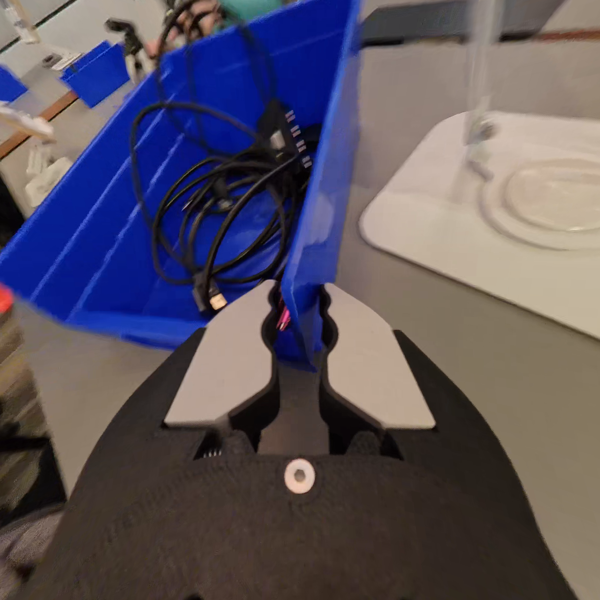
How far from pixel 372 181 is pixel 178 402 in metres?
0.242

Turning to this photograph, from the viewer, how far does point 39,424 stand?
1.276m

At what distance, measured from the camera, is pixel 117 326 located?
0.546 ft

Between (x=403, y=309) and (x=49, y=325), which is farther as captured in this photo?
(x=49, y=325)

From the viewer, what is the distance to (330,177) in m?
0.142

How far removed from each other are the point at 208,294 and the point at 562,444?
22.4 centimetres

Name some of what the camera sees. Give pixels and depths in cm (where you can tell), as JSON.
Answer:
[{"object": "black hub", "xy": [279, 130], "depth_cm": 23.3}, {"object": "pink connector", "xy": [283, 319]}, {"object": "blue bin", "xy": [97, 227], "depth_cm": 20.8}]

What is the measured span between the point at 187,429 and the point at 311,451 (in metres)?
0.114

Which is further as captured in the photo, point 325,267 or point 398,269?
point 398,269

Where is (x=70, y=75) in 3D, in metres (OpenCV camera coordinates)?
(-0.965, -0.943, 1.059)

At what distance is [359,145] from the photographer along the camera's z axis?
0.872 feet

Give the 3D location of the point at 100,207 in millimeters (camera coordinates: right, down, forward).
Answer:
(-166, -77, 209)

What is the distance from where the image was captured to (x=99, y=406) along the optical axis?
0.708ft

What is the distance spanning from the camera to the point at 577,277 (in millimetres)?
147

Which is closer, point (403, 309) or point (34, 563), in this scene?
point (403, 309)

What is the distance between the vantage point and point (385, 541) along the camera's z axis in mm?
42

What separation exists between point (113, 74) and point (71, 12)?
12.300 ft

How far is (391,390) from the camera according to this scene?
0.237 feet
